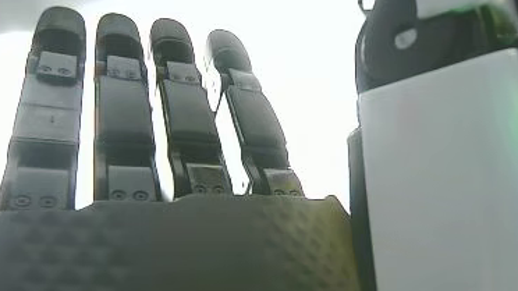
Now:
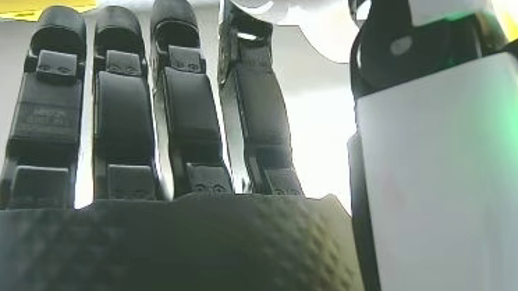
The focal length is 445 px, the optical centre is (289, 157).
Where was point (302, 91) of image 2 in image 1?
out of view
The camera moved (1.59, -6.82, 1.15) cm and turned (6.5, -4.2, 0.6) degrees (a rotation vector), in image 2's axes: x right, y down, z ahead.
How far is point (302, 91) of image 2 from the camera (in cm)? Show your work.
Match in image 1: out of view, so can't triangulate
Estimated depth ~ 44.8 cm
